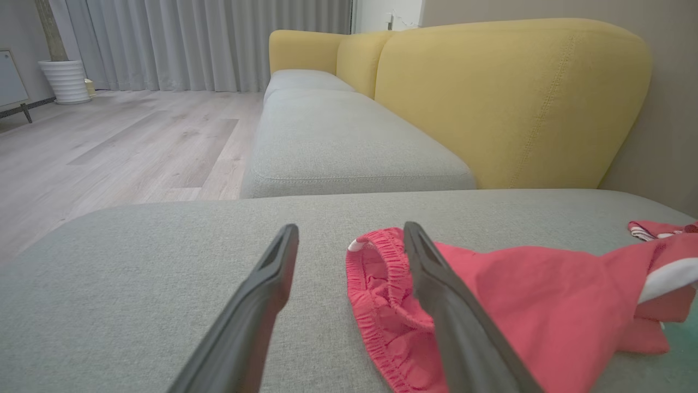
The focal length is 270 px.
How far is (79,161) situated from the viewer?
1.319 metres

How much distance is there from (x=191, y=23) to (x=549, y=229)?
152.42 inches

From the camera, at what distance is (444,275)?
79mm

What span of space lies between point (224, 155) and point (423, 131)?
111.3 cm

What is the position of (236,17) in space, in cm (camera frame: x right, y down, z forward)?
(-128.2, -217.6, 295.3)

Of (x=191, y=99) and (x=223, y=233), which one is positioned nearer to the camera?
(x=223, y=233)

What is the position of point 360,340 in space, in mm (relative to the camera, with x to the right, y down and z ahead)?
(8, 102, 204)

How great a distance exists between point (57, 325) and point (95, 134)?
212.4 cm

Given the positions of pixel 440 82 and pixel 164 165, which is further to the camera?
pixel 164 165

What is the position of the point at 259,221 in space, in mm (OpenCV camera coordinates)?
(-115, 17, 342)

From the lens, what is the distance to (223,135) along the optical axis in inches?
72.06

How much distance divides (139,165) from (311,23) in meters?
2.774

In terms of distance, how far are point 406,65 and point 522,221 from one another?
97.9cm

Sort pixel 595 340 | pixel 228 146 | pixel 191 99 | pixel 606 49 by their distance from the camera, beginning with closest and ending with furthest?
pixel 595 340
pixel 606 49
pixel 228 146
pixel 191 99

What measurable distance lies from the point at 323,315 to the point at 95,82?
4284 mm

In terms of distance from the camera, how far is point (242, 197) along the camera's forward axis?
58.8cm

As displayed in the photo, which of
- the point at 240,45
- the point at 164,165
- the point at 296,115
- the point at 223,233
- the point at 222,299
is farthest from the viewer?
the point at 240,45

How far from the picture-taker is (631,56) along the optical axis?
51.2 cm

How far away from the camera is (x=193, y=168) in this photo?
1.336 meters

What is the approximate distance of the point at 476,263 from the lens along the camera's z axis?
0.209 meters

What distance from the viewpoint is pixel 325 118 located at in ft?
2.775

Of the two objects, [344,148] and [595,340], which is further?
[344,148]

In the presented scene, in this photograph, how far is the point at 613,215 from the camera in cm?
41.4
